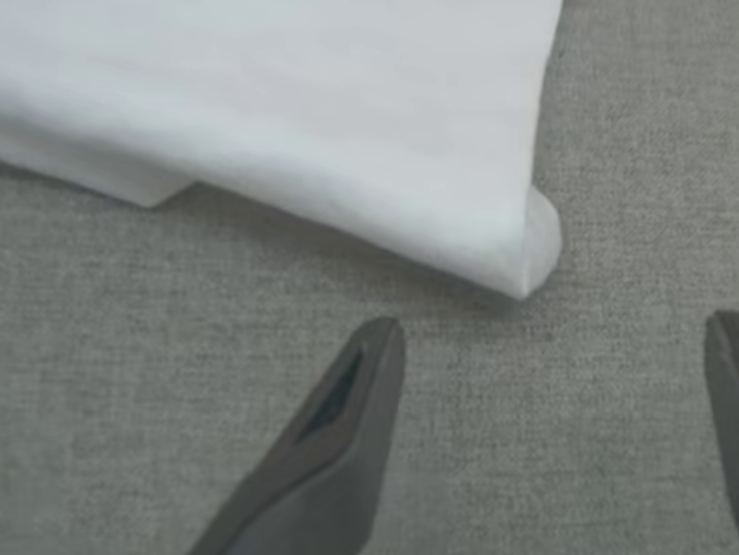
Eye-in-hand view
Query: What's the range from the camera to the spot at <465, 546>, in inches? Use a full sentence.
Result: Looking through the camera, the spot at <465, 546> is about 4.4 in away.
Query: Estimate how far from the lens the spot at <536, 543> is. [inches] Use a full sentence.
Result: The spot at <536, 543> has a depth from the camera of 4.4 in.
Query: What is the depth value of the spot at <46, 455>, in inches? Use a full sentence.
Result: From the lens, the spot at <46, 455> is about 4.8 in away.
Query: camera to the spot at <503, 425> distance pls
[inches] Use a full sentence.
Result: The camera sees the spot at <503, 425> at a depth of 4.6 in.
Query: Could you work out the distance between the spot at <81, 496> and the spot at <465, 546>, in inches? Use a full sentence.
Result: distance from the spot at <81, 496> to the spot at <465, 546> is roughly 2.2 in
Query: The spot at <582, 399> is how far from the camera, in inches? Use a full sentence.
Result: Along the camera's viewing axis, the spot at <582, 399> is 4.7 in out.
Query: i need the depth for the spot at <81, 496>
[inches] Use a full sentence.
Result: The image puts the spot at <81, 496> at a depth of 4.7 in.
